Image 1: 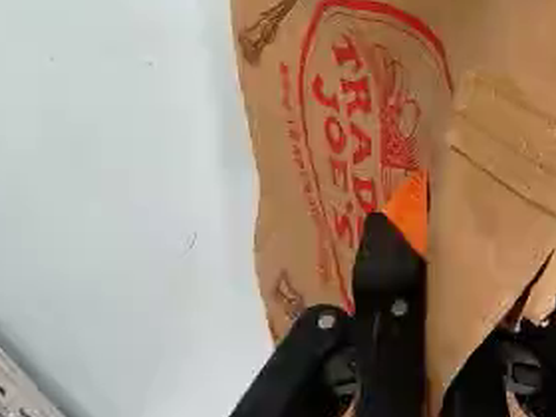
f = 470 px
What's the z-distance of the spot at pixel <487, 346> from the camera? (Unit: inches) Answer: ~4.5 inches.
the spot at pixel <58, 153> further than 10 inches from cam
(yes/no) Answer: Yes.
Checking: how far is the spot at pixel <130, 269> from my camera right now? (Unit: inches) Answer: ~32.8 inches.
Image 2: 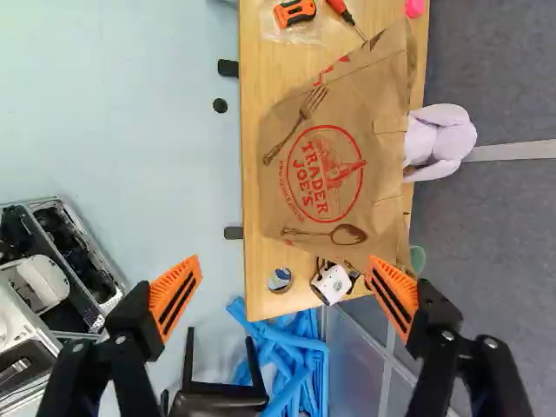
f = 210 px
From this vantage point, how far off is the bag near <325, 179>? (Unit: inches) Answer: ~15.7 inches.
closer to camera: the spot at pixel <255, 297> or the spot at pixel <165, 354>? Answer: The spot at pixel <255, 297>.
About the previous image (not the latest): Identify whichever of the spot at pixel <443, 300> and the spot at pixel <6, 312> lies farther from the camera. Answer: The spot at pixel <6, 312>.
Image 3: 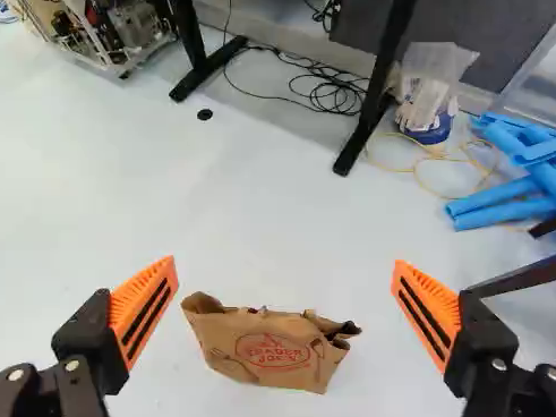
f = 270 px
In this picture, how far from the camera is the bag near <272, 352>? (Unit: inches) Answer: ~24.2 inches.
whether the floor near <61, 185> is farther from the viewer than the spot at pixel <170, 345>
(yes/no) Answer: Yes.
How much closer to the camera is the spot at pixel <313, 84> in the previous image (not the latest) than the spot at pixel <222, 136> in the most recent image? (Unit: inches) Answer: 34.6 inches.
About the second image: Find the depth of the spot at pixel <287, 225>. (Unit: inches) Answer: ~18.9 inches.
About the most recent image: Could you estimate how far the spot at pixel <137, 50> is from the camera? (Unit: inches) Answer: ~53.6 inches.
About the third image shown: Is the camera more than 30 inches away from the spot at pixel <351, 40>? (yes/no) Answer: Yes.
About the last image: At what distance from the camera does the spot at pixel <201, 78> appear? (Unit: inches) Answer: ~54.3 inches.
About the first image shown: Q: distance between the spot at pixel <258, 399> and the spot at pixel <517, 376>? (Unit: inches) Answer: ~2.4 inches.
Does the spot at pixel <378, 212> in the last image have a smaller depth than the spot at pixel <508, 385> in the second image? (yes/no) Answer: No.
